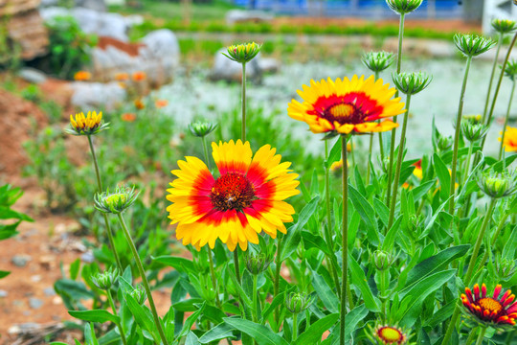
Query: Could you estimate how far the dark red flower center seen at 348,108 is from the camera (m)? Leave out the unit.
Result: 0.441
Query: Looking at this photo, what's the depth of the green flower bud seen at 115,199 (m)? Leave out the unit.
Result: 0.467
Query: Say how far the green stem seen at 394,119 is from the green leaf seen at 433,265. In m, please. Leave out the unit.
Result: 0.103
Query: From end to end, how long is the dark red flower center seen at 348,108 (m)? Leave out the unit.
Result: 0.039
